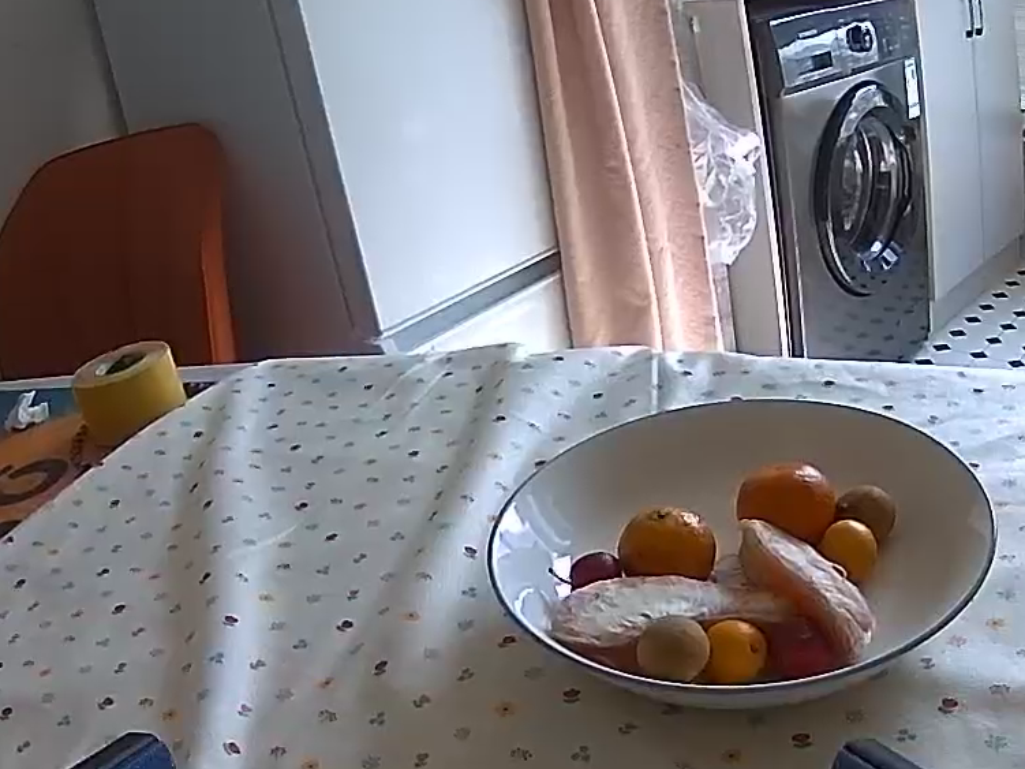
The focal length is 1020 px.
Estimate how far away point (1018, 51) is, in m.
2.401
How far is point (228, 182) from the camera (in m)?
1.302
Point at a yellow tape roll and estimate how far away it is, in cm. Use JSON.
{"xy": [122, 389], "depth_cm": 70.1}
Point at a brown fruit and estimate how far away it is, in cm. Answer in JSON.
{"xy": [864, 506], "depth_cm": 41.4}
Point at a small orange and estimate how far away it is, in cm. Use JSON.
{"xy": [796, 500], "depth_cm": 41.3}
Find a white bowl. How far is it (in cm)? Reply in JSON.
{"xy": [689, 456], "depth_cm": 48.2}
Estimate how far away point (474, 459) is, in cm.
55.6
